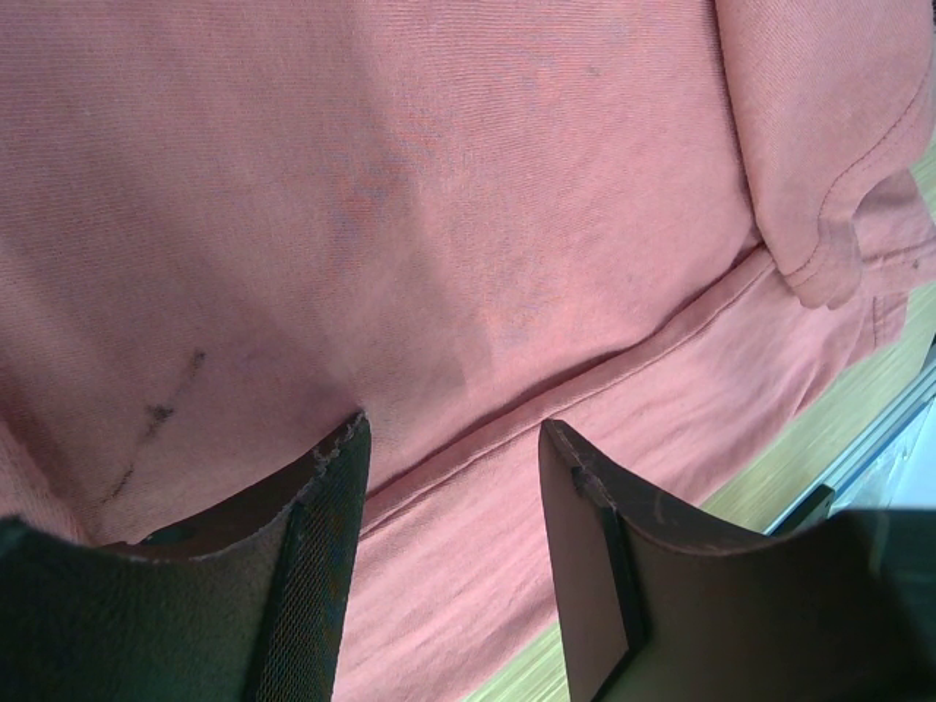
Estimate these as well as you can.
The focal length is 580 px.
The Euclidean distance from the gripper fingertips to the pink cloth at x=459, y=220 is 5.2 cm.
